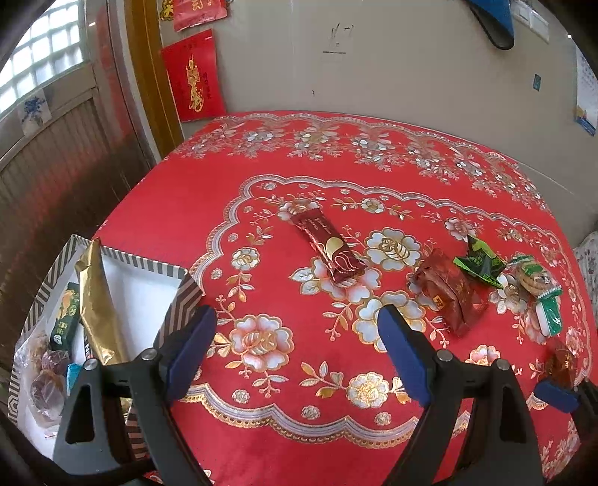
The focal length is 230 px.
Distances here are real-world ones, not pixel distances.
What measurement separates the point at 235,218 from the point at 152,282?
0.114m

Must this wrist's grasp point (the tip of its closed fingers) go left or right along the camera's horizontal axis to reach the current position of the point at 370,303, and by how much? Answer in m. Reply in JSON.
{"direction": "right", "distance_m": 0.061}

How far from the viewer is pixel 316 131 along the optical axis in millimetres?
398

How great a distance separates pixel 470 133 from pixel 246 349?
66.0cm

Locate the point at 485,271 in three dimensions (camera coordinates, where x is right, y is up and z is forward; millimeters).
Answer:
(180, -23, 163)

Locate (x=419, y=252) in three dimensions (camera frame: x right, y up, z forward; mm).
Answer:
(125, -6, 210)

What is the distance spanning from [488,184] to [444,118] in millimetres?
238

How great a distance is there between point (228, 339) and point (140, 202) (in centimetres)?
25.8

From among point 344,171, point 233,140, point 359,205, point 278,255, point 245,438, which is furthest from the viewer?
point 233,140

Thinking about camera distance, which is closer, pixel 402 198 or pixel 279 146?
pixel 402 198

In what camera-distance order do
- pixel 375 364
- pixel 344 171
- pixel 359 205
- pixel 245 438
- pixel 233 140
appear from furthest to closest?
pixel 233 140 > pixel 344 171 > pixel 359 205 > pixel 375 364 > pixel 245 438

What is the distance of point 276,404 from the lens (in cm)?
13.0

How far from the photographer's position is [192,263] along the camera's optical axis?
0.689 ft

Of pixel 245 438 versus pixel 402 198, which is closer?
pixel 245 438

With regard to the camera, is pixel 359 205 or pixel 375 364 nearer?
pixel 375 364

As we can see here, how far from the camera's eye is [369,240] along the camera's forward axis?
222mm

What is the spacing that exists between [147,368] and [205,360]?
0.340ft

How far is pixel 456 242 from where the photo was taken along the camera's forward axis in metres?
0.215

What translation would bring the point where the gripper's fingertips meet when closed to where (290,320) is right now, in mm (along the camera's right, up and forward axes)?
(-4, -22, 41)

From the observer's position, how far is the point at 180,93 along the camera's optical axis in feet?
1.597

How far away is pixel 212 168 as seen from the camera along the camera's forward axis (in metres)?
0.326

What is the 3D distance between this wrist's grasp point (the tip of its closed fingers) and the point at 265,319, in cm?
5.3

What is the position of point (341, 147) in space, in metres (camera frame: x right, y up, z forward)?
(0.074, 0.163, 0.349)

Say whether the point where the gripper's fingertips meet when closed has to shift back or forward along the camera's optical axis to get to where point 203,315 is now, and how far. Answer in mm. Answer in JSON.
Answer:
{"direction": "back", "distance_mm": 31}

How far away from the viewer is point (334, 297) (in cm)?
18.4

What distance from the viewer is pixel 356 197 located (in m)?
0.265

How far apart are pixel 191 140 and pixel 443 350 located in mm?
518
